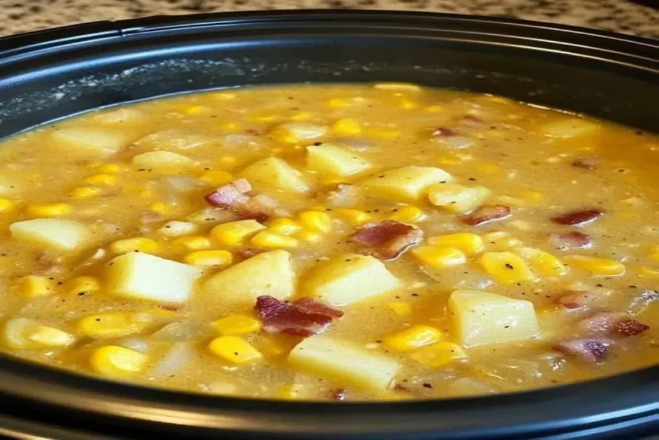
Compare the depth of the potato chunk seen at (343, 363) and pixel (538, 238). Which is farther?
pixel (538, 238)

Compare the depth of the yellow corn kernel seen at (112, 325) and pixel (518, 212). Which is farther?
pixel (518, 212)

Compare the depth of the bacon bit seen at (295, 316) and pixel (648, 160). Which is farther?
pixel (648, 160)

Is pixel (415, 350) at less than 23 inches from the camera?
yes

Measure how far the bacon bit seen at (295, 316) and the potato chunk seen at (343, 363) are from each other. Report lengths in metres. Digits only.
0.024

